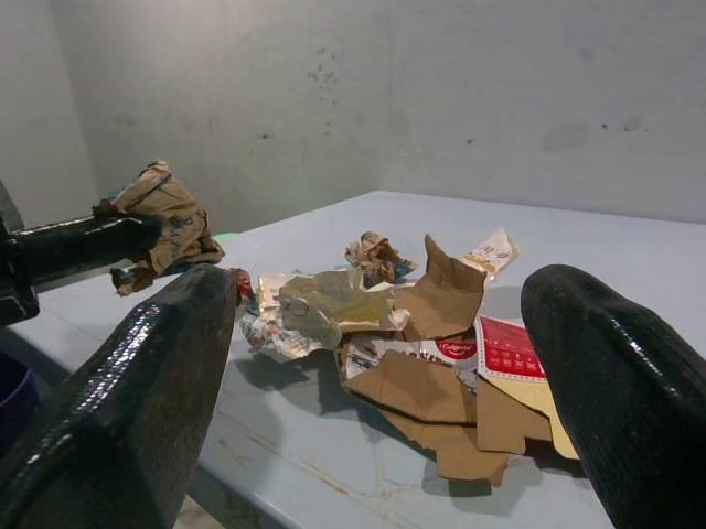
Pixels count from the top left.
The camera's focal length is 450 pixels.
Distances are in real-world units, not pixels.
Judging from the image, how far is the spot at 484,32 from the spot at 579,142? No need to be exact. Use a full sentence.
=> The distance from the spot at 484,32 to the spot at 579,142 is 28cm.
Distance of the spot at 446,69 from the lens? No need to be exact. Use a full sentence.
=> Relative to the camera, the spot at 446,69 sits at a depth of 89cm.
What's the camera's distance to the spot at 201,492? No need to be exact. Use a full sentence.
=> In camera coordinates, the spot at 201,492 has a depth of 28cm.
Let me know the depth of the spot at 579,142. No need to be exact. Use a full sentence.
=> From the viewpoint of this photo, the spot at 579,142 is 82cm away.
Please tell me the depth of the spot at 224,492 as seen from the camera. No need to be exact. Tell me briefly.
=> The depth of the spot at 224,492 is 26cm.
